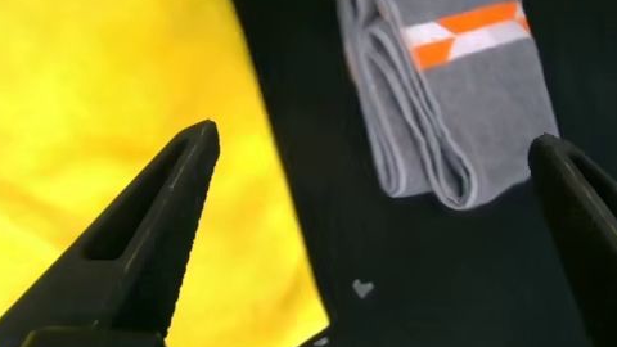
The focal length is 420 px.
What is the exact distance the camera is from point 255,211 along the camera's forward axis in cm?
26.6

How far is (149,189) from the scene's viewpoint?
9.6 centimetres

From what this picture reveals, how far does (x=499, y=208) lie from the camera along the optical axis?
1.191ft

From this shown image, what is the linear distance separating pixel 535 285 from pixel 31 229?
0.391 metres

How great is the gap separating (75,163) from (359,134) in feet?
0.598

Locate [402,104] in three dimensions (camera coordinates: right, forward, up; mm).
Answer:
(67, 288, 48)

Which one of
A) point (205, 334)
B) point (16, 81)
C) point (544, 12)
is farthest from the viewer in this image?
point (544, 12)

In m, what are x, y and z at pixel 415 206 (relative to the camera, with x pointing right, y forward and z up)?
(0.085, 0.326, -0.026)

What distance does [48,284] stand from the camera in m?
0.073

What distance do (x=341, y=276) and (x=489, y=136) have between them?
0.494 feet

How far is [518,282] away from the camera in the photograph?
36.7 cm

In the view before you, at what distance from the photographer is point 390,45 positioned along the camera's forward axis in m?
0.277

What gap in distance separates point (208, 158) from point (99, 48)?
0.157 m

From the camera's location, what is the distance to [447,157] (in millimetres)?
287

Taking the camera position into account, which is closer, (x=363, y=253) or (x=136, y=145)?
(x=136, y=145)

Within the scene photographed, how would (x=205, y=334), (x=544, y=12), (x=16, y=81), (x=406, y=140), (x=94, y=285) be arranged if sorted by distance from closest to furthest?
(x=94, y=285), (x=16, y=81), (x=205, y=334), (x=406, y=140), (x=544, y=12)

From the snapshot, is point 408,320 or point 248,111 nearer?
point 248,111

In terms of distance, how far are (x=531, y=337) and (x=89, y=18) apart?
1.385 ft

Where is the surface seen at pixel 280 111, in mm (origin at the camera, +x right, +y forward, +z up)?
(-18, 283, 43)

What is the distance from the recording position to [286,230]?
0.273 m

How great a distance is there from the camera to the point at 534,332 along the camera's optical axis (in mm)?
371

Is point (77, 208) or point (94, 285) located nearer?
point (94, 285)

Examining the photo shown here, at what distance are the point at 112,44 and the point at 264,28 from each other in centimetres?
9.5
